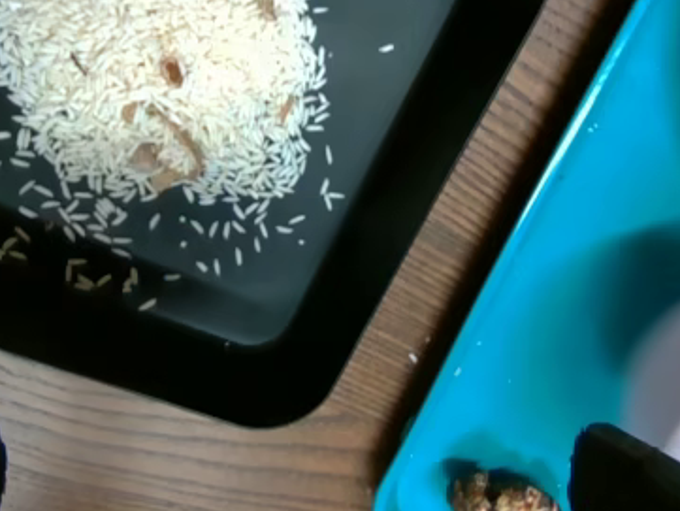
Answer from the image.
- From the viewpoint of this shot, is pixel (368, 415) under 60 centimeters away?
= Yes
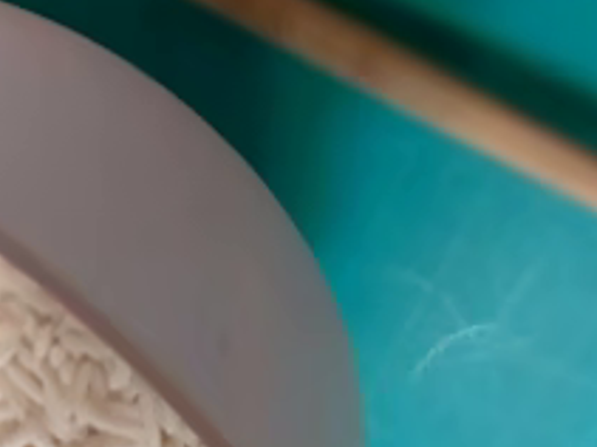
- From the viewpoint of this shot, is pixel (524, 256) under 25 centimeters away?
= Yes
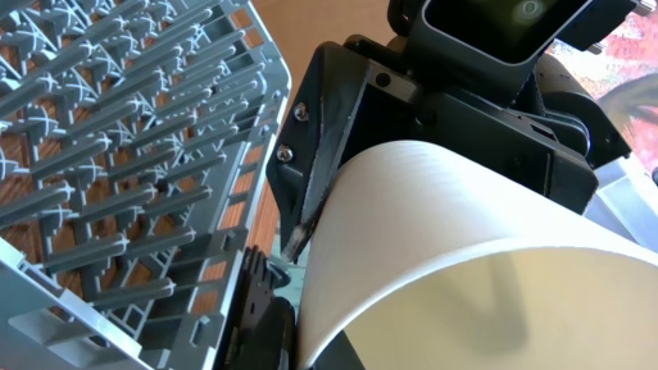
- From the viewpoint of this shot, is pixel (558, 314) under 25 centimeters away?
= Yes
